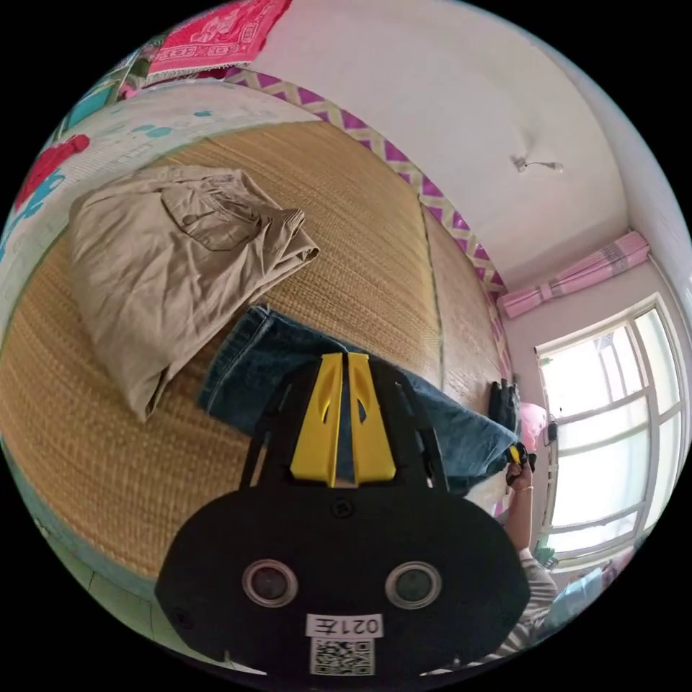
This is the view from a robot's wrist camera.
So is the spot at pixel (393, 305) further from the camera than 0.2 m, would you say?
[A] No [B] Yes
B
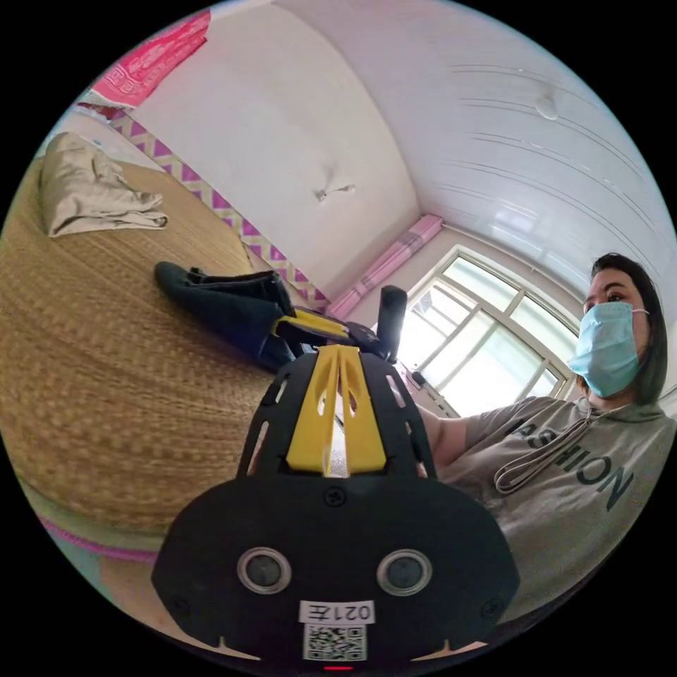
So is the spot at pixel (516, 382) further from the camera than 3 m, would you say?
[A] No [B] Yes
A
